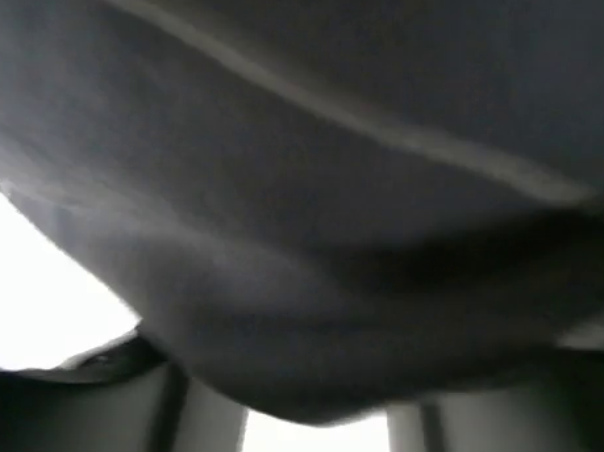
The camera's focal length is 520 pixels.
Input: Estimate the camera's range to the point at column 154, row 398.
Output: 63 mm.
Input: Distance of the point at column 58, row 267 from the lens?
Output: 183 mm.
Input: Compared with the point at column 258, row 326, is the point at column 29, row 258 farther from the camera? Answer yes or no.
Output: Yes.
Input: Is it the point at column 125, row 430 or the point at column 19, row 358 that's farther from the camera?
Output: The point at column 19, row 358.
Input: What's the camera depth reading for the point at column 212, row 415?
Output: 89 mm.
